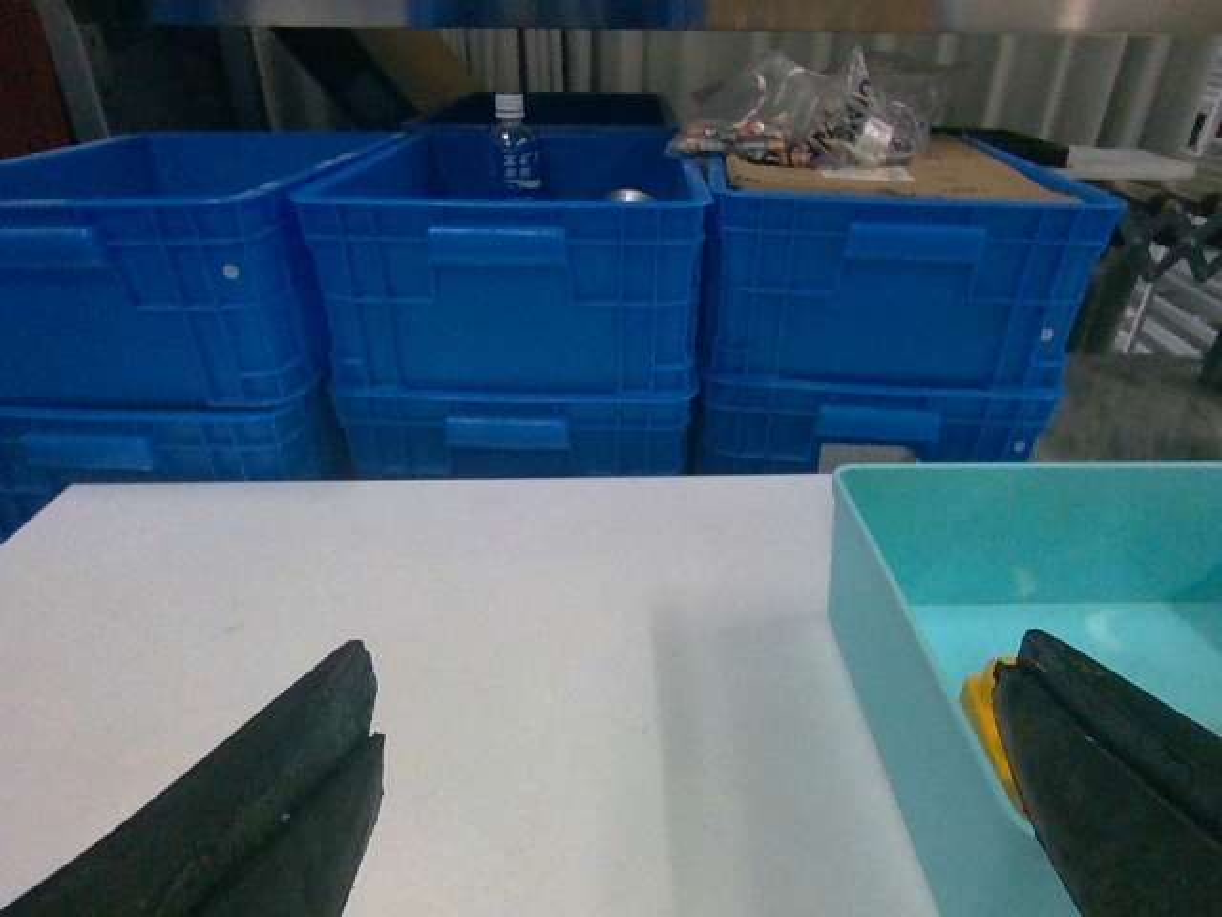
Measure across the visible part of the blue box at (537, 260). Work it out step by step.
True span ≈ 29.2 cm
Endpoints: (315, 257), (698, 263)
Span in pixels = √((698 − 315)² + (263 − 257)²) = 383 px
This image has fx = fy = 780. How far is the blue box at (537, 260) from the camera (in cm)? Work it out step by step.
Distance from the camera = focal length × true span / span in pixels = 780 × 29.2 / 383 = 59.5 cm
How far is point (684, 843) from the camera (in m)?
0.348
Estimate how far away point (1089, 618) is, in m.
0.474
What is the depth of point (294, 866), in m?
0.082
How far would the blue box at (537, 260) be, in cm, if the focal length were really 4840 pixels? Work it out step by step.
Distance from the camera = focal length × true span / span in pixels = 4840 × 29.2 / 383 = 369.0 cm
